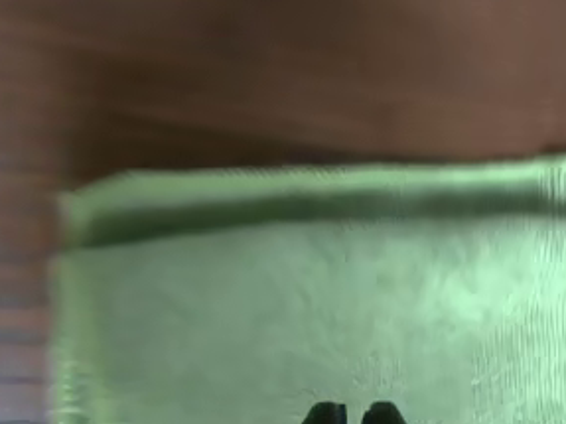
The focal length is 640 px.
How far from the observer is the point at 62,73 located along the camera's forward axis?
0.173 meters

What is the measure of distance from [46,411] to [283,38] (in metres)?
0.119

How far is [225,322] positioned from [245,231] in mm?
25

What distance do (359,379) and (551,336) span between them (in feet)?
0.220

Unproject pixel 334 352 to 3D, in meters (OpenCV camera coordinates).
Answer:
(0.015, 0.039, 0.178)

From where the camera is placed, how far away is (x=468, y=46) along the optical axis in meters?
0.205

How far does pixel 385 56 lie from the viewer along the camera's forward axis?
0.197m

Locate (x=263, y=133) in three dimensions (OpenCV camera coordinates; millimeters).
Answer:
(-5, -23, 187)

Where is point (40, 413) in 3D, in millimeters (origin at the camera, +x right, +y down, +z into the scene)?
(-61, 51, 170)

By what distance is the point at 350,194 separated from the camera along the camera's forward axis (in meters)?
0.187

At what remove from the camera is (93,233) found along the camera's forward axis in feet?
0.559

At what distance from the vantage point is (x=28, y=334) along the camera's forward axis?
0.170 metres

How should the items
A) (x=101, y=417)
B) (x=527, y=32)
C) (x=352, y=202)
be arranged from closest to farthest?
(x=101, y=417) < (x=352, y=202) < (x=527, y=32)

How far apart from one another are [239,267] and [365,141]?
2.20 inches

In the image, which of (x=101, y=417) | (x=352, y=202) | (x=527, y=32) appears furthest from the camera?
(x=527, y=32)

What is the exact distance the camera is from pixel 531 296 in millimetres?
196

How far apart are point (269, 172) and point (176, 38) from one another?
0.147 ft

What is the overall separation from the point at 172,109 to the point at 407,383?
102 mm

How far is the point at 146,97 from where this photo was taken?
178 mm

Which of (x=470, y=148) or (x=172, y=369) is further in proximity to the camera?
(x=470, y=148)

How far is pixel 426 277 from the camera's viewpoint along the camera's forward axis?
18.6 centimetres

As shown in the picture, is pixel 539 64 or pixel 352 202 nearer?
pixel 352 202
